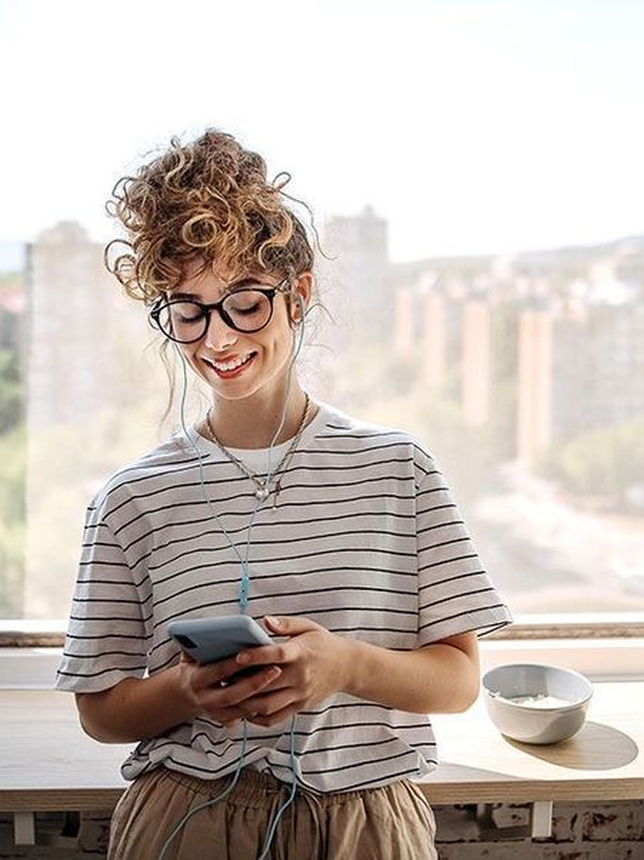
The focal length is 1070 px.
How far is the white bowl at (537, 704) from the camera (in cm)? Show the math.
Edge pixels: (481, 696), (593, 696)
Real size ≈ 17.9 cm
Size in the image = 593 - 481 = 112 px
Distance from the camera = focal length × real size / size in the image = 1070 × 17.9 / 112 = 171.0 cm
